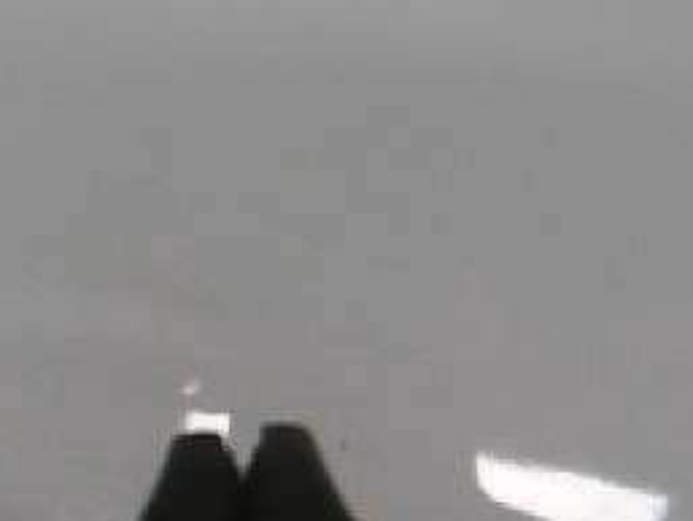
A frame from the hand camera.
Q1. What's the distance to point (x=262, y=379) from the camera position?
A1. Point (x=262, y=379) sits about 16.6 cm away.

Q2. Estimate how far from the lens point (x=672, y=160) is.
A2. Around 16.7 cm.

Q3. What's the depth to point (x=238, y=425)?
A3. Roughly 16.6 cm from the viewpoint.

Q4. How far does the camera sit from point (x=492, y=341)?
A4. Close to 16.7 cm.

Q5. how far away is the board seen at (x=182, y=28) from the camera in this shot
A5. It's 16.5 cm away.

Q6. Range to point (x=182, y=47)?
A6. Around 16.5 cm.

